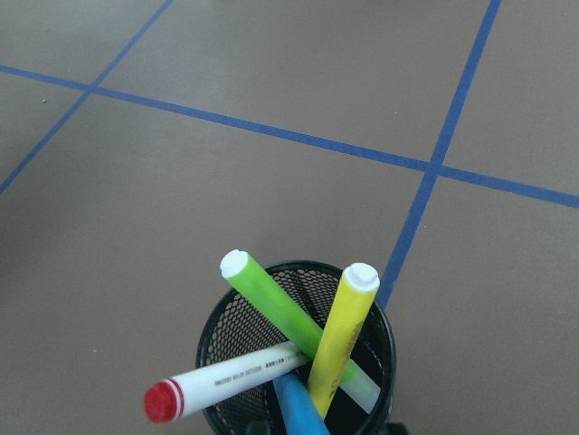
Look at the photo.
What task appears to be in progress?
Placing or retrieving markers from a holder
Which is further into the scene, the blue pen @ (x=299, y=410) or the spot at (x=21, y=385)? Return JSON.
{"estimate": "spot at (x=21, y=385)"}
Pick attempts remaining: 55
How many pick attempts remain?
55 pick attempts
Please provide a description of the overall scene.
A round black mesh container holds several marker-like objects in different colours, some of which extend beyond its rim. It stands on a plain greyish-brown surface crossed by blue lines. Dark, partly visible shapes appear at the edges of the view.
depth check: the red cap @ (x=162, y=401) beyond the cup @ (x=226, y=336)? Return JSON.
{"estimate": false}
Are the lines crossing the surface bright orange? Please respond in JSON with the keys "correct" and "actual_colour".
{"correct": false, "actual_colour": "blue"}
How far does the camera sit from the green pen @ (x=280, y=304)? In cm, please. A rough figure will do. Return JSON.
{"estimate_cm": 18}
